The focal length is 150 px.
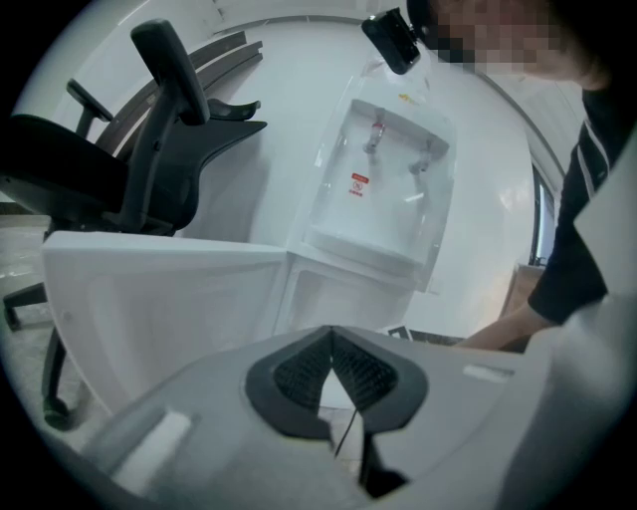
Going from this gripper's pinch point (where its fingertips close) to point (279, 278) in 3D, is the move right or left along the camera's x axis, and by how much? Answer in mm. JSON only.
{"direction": "left", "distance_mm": 83}

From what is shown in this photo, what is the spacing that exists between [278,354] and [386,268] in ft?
0.74

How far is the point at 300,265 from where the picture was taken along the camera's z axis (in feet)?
0.93

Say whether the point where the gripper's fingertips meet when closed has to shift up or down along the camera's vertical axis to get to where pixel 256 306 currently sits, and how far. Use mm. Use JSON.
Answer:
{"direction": "down", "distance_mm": 31}

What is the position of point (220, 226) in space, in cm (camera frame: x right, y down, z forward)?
(-55.2, -14.5, 71.9)

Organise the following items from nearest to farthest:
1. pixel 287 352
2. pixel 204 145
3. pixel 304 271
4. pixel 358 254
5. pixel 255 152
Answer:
pixel 287 352 < pixel 358 254 < pixel 304 271 < pixel 204 145 < pixel 255 152

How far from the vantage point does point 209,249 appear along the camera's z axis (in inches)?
4.53

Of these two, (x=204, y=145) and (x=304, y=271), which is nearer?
(x=304, y=271)

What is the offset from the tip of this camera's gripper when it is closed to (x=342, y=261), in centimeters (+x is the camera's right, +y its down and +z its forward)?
(2.6, -4.0, 13.3)

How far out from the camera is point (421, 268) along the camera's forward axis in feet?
0.85

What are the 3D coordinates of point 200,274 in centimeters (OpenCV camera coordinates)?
(-11.0, 1.9, 11.4)

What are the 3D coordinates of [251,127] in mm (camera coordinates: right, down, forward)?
(-294, -524, 480)

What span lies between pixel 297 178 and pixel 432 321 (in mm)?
1041

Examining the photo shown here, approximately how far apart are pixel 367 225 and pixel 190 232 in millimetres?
997

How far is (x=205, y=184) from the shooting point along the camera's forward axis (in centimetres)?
70.1

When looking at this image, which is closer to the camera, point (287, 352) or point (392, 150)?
point (287, 352)

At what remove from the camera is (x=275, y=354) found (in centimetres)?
6.8

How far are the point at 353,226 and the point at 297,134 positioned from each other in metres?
0.71

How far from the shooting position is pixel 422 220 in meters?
0.26

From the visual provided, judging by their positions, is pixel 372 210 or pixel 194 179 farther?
pixel 194 179

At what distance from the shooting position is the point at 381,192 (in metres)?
0.26

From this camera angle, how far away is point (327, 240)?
0.24 metres

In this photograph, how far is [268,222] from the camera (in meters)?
0.70

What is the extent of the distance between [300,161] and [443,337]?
1258 millimetres

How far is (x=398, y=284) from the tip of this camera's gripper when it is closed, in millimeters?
203

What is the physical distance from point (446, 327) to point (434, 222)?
32.52 inches

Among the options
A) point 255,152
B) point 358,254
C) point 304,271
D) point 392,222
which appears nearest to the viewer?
point 358,254
